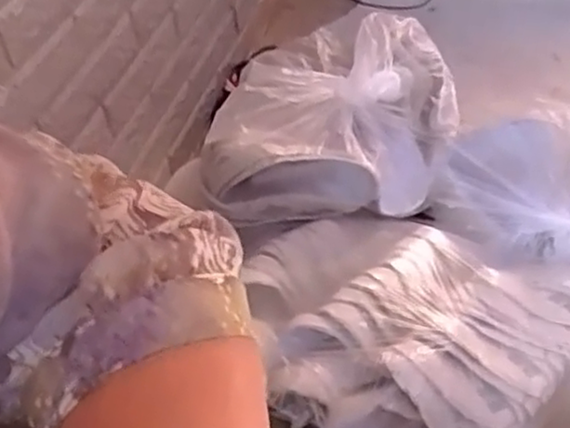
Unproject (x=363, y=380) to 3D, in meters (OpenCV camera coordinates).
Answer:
(0.083, 0.176, 0.732)

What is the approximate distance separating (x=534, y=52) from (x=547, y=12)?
127mm

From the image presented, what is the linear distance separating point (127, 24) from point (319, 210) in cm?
35.9

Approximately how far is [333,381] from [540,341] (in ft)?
0.89

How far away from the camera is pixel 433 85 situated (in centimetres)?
97.6

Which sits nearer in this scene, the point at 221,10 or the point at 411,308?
the point at 411,308

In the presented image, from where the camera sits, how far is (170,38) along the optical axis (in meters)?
1.08

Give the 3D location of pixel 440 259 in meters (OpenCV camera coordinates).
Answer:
(0.190, 0.055, 0.843)

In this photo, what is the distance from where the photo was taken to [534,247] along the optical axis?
0.95 metres

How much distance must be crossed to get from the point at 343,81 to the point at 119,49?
29.8 centimetres

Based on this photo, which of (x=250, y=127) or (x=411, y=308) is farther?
(x=250, y=127)

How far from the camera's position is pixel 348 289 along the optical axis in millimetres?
807

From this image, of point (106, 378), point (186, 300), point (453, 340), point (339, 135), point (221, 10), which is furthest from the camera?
point (221, 10)

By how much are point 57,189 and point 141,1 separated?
2.644 ft

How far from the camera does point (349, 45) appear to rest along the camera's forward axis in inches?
41.54

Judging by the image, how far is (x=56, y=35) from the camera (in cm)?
79.5

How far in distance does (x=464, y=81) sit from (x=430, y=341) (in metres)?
0.94

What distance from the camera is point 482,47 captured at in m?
1.53

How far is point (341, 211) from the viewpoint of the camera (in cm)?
92.3

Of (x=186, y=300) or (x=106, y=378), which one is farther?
(x=186, y=300)

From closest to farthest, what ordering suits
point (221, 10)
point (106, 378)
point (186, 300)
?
point (106, 378) → point (186, 300) → point (221, 10)

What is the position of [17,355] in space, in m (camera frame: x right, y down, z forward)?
(-0.086, 0.046, 0.228)

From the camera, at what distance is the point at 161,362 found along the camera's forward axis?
213 mm
